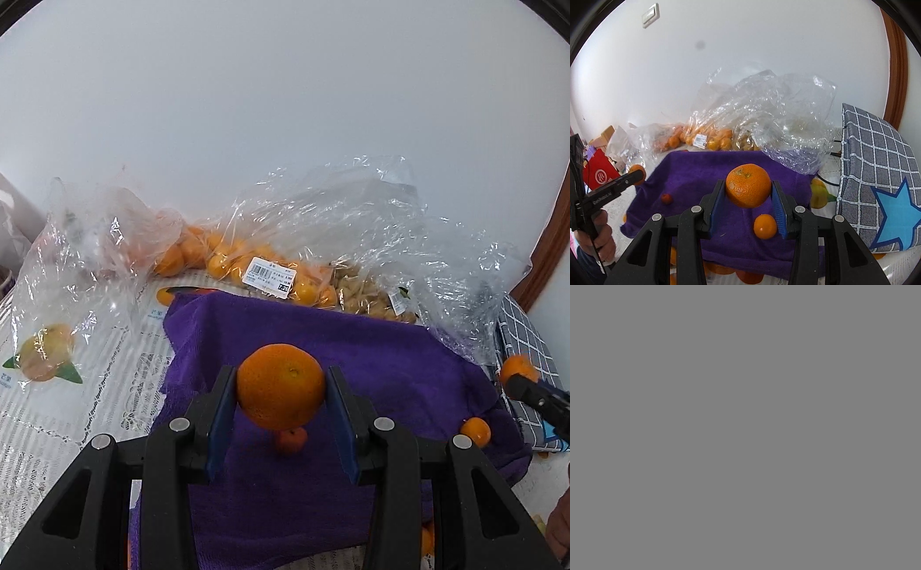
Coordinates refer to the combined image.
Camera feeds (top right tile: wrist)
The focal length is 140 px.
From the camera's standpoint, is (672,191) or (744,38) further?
(744,38)

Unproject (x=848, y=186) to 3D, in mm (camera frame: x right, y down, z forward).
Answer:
(163, 61, 170)

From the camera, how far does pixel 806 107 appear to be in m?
0.21

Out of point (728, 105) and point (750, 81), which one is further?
point (728, 105)

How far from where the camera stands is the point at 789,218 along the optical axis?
73mm

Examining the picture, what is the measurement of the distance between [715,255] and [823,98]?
26.5 centimetres

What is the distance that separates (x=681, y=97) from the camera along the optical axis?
41.6 cm

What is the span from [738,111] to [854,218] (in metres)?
0.36

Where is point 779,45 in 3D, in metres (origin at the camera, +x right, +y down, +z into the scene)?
(0.084, -0.276, 0.273)

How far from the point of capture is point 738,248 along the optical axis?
151mm

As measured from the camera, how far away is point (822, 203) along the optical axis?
192mm

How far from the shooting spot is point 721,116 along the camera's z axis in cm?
38.0

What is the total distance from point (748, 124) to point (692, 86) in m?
0.24

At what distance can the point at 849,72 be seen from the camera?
10.38 inches

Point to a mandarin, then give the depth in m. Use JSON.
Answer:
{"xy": [748, 185], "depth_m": 0.104}

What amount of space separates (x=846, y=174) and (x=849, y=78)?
29.7 centimetres

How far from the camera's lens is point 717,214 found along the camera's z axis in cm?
8.3

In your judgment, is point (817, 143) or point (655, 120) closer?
point (817, 143)
